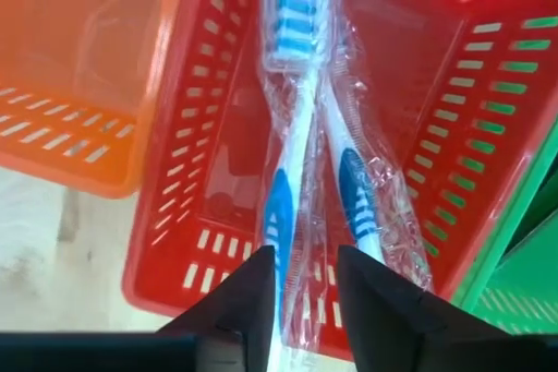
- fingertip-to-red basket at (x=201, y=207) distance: 7.7 centimeters
